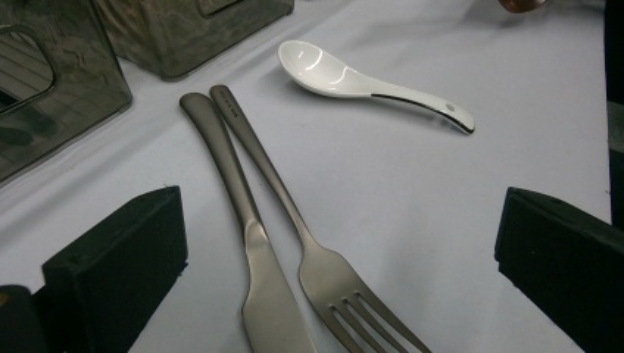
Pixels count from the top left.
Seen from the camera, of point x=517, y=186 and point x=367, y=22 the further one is point x=367, y=22.
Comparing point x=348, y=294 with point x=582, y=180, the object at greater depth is point x=582, y=180.
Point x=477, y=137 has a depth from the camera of 20 centimeters.
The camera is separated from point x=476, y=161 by 19 centimeters.
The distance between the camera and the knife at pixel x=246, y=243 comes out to 14 centimeters.
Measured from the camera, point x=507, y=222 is 8 centimeters away.
